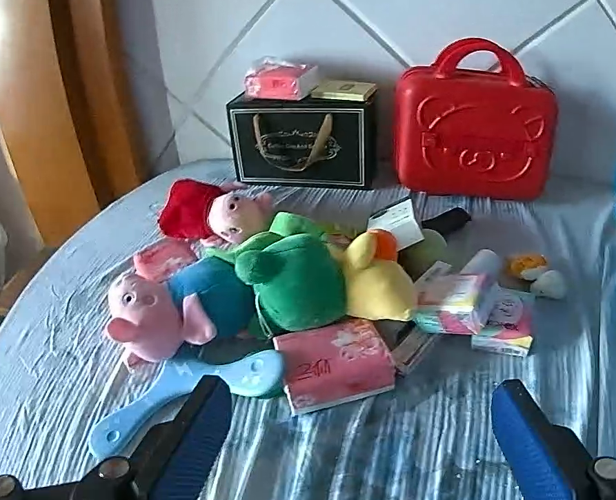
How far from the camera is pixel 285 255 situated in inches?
17.48

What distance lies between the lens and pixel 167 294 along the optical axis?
0.49 metres

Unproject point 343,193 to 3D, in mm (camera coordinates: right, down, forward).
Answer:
(67, -109, 818)

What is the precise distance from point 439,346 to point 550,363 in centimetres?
14.6

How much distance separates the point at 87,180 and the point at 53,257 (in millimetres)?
287

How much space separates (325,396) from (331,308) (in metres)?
0.10

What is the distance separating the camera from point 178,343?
1.586 ft

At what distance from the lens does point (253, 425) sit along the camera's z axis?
43.4cm

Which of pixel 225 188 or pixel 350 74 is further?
pixel 350 74

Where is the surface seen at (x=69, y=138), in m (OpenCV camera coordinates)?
(-0.583, -0.273, 0.888)

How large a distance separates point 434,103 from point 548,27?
0.33 metres

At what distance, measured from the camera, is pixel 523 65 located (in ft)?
2.40

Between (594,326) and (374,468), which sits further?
(594,326)

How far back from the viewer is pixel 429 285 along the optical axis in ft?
1.64

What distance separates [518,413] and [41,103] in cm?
111.1

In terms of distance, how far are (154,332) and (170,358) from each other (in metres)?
0.04

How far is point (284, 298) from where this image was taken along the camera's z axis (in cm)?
44.9

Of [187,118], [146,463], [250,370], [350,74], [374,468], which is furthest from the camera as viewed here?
[187,118]

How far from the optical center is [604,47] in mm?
647

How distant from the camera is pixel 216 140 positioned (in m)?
1.00

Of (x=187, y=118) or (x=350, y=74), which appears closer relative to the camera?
(x=350, y=74)

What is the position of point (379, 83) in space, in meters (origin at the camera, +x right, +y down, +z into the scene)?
(0.142, -0.351, 0.836)

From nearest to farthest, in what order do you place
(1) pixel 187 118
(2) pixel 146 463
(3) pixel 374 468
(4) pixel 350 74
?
(2) pixel 146 463, (3) pixel 374 468, (4) pixel 350 74, (1) pixel 187 118
